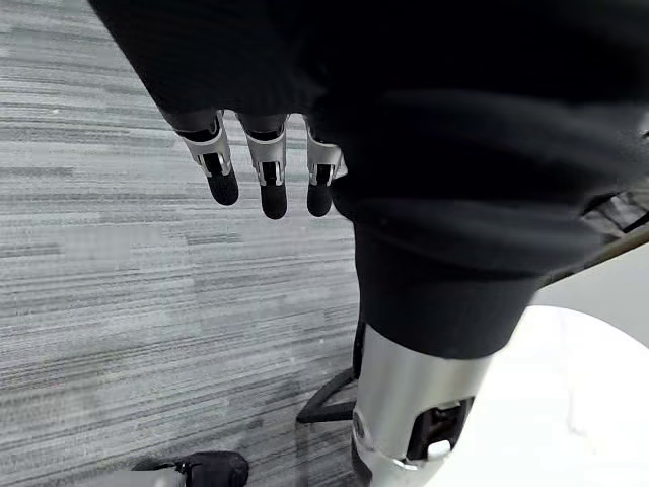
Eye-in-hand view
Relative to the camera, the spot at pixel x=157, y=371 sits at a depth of 0.61m.
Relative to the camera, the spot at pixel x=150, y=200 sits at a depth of 0.78m.
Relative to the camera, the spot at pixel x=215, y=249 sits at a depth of 0.78m.
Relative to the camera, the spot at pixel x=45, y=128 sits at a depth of 0.77m.
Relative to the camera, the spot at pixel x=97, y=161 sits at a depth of 0.78m.
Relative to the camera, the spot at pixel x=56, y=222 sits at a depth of 0.67m.
